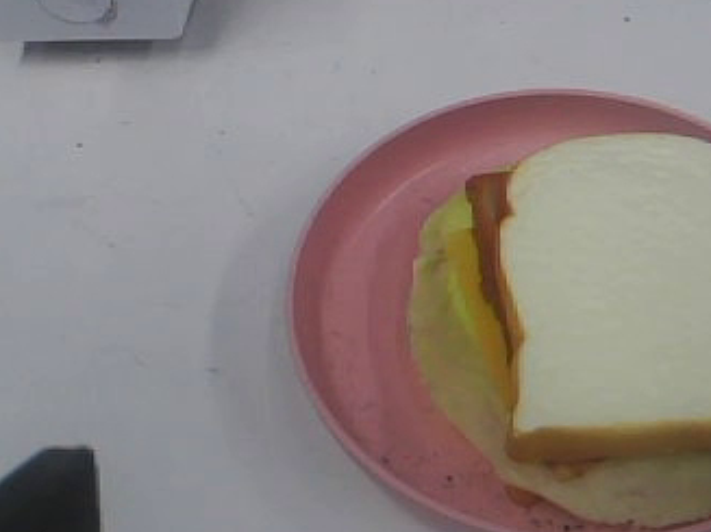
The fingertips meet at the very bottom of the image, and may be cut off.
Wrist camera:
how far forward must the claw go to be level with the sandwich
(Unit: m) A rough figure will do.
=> 0.23
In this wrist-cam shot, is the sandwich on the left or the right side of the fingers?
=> right
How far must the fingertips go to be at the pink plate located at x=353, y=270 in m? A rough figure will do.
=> 0.32
